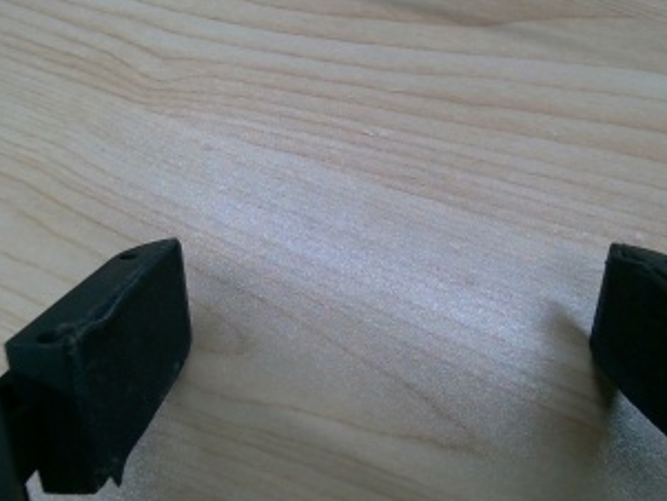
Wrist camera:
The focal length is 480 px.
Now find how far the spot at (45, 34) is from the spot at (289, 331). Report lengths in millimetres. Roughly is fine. About 118 mm.
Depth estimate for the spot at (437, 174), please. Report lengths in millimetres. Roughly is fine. About 118 mm.
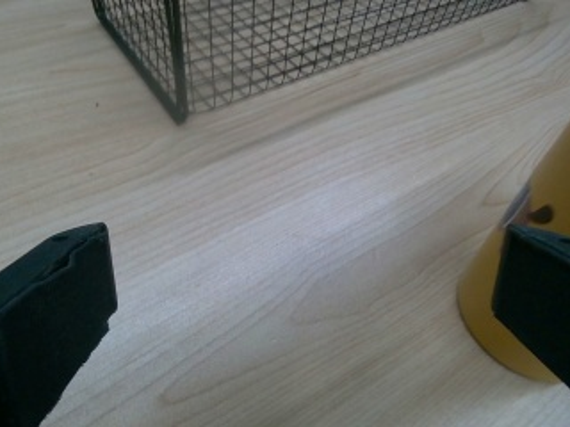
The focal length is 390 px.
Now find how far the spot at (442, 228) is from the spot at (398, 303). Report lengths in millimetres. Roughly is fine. About 53 mm.
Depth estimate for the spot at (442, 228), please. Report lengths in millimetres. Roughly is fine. About 204 mm.
